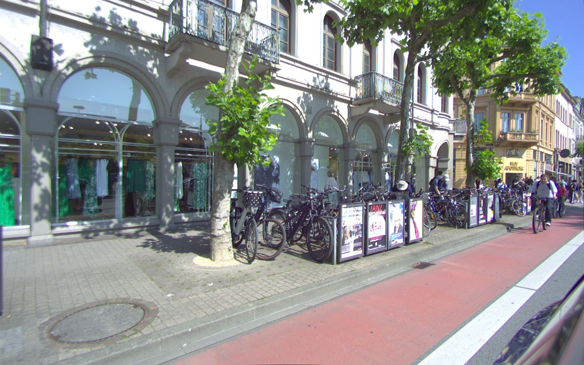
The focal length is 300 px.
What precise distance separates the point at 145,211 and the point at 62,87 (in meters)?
4.34

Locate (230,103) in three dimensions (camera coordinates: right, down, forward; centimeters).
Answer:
(-92, -116, 481)

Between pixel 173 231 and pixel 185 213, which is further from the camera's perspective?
pixel 185 213

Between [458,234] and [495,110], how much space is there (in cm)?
3258

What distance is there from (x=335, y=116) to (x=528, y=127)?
3325 cm

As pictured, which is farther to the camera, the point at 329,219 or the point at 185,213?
the point at 185,213

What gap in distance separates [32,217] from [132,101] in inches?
130

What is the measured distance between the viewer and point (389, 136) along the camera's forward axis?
47.0 feet

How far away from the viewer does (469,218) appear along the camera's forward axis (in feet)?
27.7

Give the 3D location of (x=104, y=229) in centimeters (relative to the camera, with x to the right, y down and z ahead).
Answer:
(-419, 112, 691)

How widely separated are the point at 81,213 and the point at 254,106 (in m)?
4.75

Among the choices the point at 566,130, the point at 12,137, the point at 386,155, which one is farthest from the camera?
the point at 566,130

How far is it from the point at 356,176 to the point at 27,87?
12187 mm

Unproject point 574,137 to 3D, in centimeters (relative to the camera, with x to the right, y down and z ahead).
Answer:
(4891, -684, 5154)

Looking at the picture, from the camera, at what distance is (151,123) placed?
7612 mm

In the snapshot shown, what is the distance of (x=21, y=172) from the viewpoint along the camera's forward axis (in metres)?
6.64

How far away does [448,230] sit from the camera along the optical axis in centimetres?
822

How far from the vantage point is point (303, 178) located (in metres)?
10.9

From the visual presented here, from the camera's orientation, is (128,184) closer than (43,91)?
No

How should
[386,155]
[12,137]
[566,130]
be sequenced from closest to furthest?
[12,137] < [386,155] < [566,130]

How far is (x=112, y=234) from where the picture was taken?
7.00 meters

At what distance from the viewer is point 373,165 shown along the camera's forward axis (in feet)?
47.7

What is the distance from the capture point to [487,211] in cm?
959
